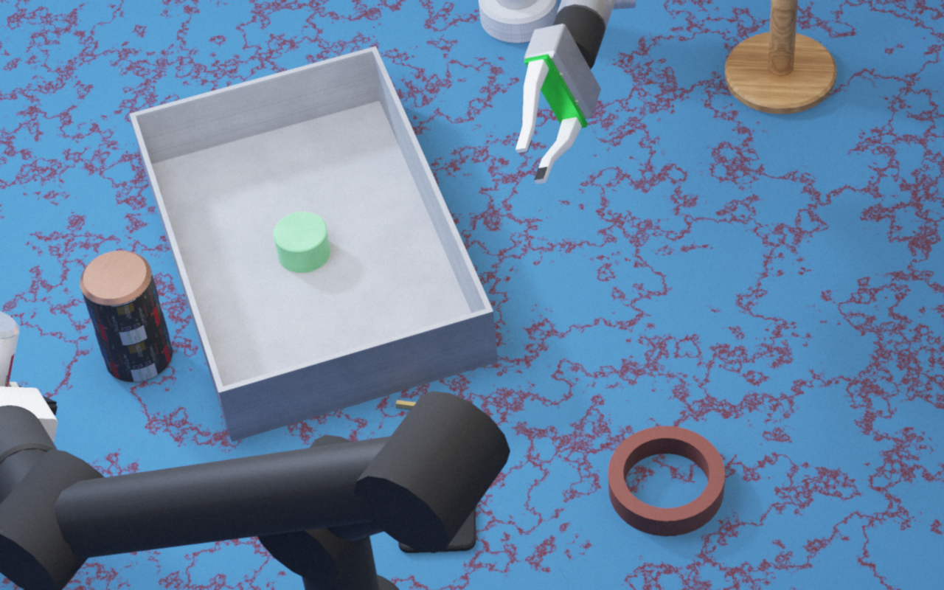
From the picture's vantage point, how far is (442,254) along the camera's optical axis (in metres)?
2.114

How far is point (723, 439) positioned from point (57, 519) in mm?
627

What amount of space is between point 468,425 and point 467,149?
719mm

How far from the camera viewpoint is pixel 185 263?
6.986ft

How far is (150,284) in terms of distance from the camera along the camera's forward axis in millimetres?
1965

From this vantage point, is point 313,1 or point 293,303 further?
point 313,1

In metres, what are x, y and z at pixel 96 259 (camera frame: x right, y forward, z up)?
(-0.346, 1.980, 0.033)

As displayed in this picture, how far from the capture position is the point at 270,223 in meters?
2.157

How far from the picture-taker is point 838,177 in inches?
84.61

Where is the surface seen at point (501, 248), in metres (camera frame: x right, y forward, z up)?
(0.029, 2.118, 0.045)

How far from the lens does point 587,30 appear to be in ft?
6.511

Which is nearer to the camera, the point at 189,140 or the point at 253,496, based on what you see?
the point at 253,496

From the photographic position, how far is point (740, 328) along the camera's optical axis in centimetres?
203.2

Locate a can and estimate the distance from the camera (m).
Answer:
[127,316], 1.962 m

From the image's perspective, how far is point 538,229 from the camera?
213.1 centimetres

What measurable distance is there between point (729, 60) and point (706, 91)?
43 mm

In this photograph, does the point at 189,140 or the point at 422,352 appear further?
the point at 189,140

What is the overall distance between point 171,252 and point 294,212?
0.129 meters
